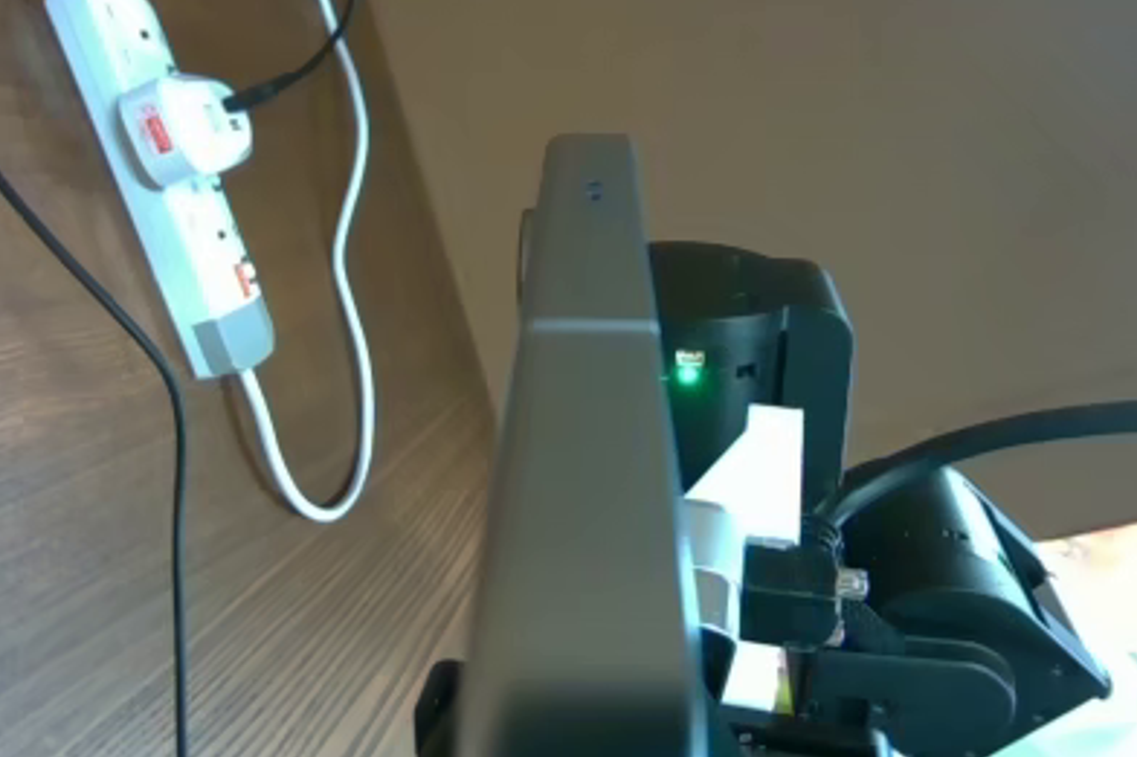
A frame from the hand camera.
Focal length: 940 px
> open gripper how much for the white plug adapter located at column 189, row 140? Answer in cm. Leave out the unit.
4.6
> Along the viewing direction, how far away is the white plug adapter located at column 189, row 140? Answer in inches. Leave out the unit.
17.4
